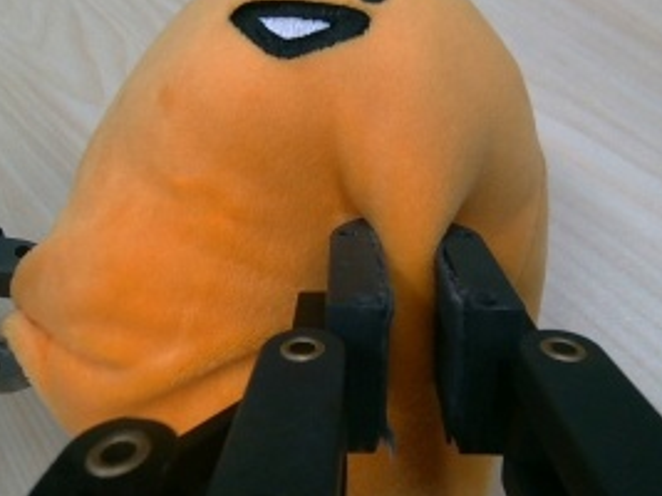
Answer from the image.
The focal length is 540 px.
Question: Say the depth of point (x=472, y=50).
Answer: roughly 0.094 m

Question: what's the real distance point (x=472, y=50) to the plush toy seen at (x=313, y=117)
Answer: roughly 0.032 m

Question: I want to know how far the plush toy seen at (x=313, y=117) is from the camera.
Answer: roughly 0.088 m

Question: What's the distance between point (x=464, y=189) and point (x=350, y=259)?
Answer: roughly 0.025 m

Question: What is the distance between the camera and point (x=378, y=58)?
Answer: roughly 0.087 m

